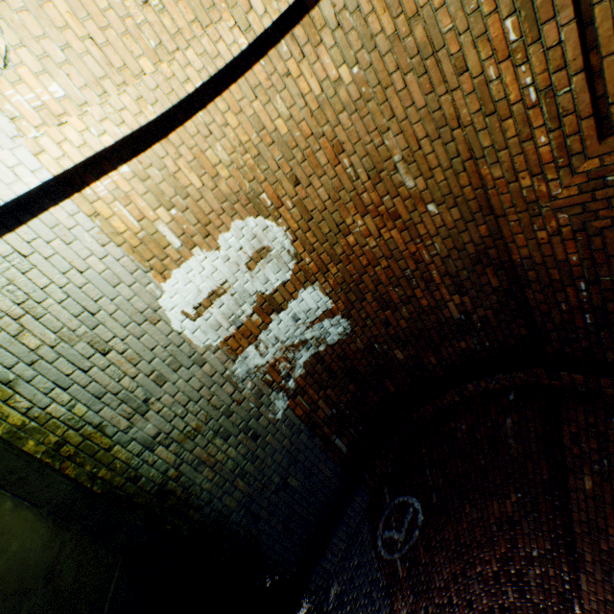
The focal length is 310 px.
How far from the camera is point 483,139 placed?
2682 millimetres

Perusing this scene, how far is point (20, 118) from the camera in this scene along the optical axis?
7.64 feet

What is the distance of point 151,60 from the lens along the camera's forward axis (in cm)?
269

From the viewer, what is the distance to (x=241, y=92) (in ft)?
9.61

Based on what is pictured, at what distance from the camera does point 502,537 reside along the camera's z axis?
17.0 ft

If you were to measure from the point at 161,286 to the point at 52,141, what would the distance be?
132 centimetres

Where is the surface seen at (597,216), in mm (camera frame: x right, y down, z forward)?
(2448, -765, 2590)

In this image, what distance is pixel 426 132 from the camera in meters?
2.94

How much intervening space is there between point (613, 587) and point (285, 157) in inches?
284

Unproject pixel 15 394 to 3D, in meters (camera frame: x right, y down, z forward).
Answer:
(-2.21, 0.67, 2.33)

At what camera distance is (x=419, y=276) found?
3.87 meters

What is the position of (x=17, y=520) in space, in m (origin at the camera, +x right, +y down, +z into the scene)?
(-2.00, 1.48, 2.13)

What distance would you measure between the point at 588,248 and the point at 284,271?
294cm

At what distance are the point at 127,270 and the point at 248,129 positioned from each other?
180 cm

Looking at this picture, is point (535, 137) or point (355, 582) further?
point (355, 582)

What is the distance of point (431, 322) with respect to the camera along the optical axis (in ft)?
13.8

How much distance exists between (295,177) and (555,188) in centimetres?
238

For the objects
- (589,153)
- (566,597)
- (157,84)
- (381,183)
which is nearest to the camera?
(589,153)

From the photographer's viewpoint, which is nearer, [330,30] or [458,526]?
[330,30]

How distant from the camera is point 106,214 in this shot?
267 centimetres

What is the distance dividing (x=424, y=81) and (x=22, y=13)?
10.4 feet

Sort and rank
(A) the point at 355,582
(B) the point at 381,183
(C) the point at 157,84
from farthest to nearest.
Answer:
(A) the point at 355,582 → (B) the point at 381,183 → (C) the point at 157,84

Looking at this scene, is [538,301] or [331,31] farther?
[538,301]
